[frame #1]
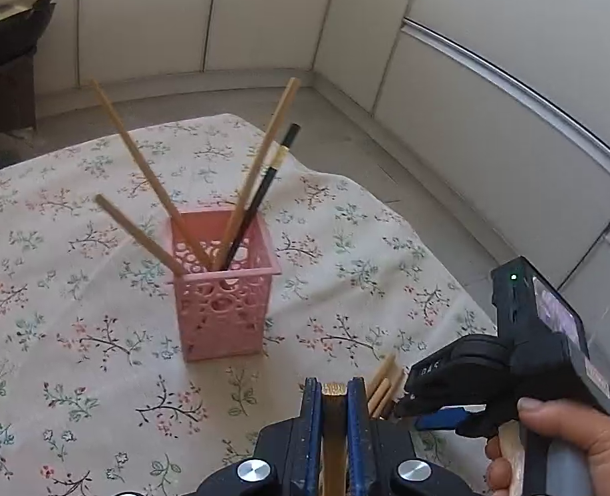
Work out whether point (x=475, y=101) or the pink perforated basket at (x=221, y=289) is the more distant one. point (x=475, y=101)
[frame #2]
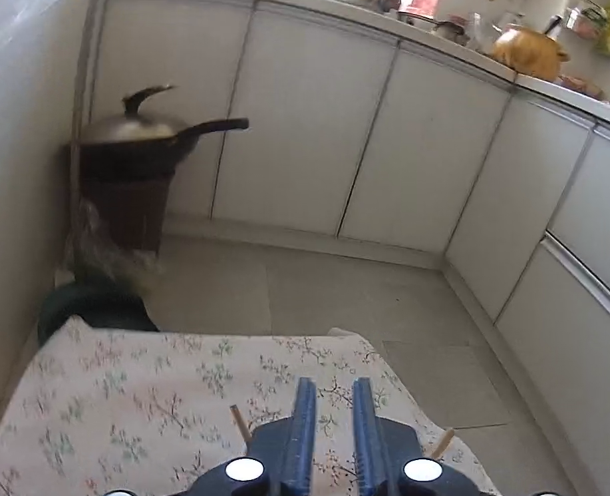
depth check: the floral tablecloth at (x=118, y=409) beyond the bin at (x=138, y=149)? no
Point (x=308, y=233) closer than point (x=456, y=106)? no
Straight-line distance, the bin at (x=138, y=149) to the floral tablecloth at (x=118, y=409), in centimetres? 54.6 cm
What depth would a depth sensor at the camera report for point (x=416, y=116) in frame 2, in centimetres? 113.3 cm
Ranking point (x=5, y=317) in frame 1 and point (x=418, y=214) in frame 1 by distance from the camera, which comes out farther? point (x=418, y=214) in frame 1
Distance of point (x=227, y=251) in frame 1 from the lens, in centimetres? 31.3 cm
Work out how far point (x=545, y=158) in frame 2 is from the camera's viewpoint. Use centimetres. 95.5 cm
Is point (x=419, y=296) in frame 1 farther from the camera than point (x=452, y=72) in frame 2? no
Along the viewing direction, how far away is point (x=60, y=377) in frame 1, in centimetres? 28.2 cm
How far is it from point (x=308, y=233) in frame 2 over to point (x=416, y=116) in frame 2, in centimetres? 49.4 cm
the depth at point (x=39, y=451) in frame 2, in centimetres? 32.5 cm
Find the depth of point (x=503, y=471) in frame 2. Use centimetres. 73.3 cm
